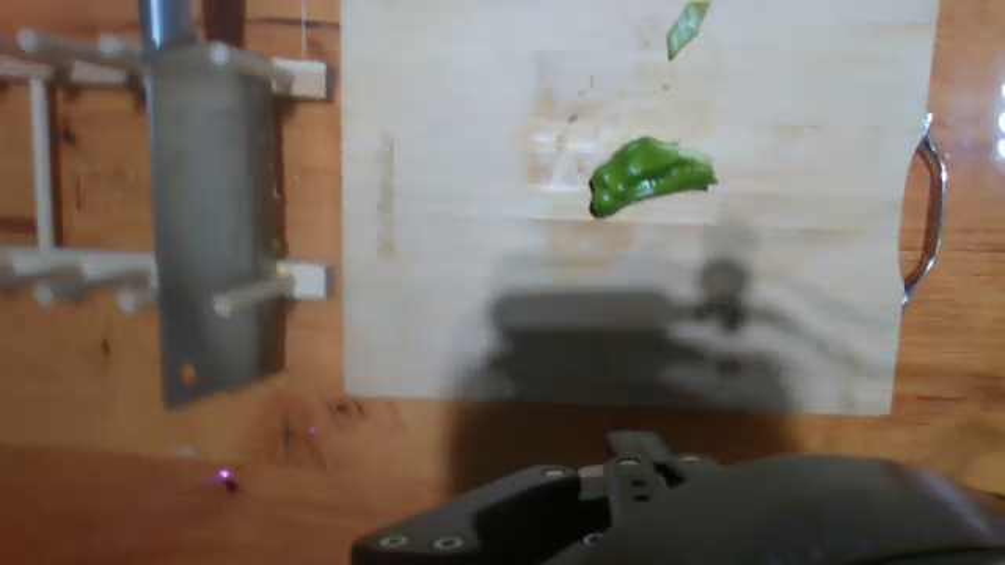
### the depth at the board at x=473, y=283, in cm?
42.4 cm

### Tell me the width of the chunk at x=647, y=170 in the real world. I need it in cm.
3.4 cm

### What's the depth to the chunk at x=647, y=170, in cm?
39.0 cm

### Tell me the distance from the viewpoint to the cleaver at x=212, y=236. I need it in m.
0.373 m

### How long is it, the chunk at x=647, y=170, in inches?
2.5 in

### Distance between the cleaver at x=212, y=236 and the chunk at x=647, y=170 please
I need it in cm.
23.5 cm

